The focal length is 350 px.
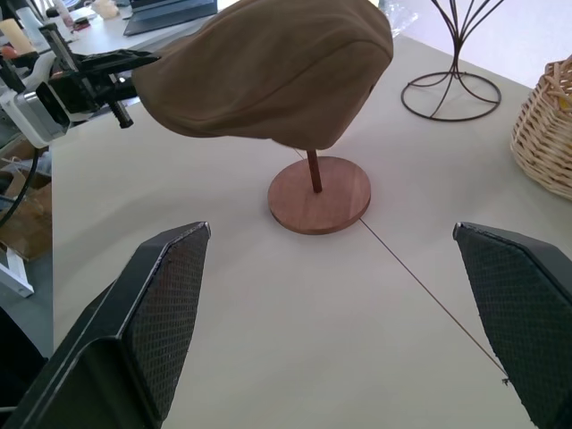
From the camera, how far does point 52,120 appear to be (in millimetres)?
351

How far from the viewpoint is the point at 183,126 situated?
32.7 centimetres

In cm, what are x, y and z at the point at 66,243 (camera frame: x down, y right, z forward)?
(4.2, -31.3, 50.8)

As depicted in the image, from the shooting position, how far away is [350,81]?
0.944 ft

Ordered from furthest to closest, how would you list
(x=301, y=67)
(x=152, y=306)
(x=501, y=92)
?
(x=501, y=92), (x=301, y=67), (x=152, y=306)

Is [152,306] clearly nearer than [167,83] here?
Yes

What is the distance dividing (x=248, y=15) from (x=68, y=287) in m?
0.39

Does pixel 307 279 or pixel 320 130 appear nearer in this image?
pixel 320 130

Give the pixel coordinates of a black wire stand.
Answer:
(450,89)

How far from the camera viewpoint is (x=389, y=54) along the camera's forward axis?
297 mm

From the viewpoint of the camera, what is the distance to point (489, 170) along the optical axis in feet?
1.57

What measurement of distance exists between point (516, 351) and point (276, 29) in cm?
27.5

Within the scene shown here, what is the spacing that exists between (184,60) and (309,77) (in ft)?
0.38

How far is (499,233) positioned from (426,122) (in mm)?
543

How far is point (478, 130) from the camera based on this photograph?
1.764 feet

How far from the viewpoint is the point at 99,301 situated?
0.208ft

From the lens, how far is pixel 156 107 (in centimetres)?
32.7

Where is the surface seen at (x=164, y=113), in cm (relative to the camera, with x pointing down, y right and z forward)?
(-9.5, -11.0, 32.8)
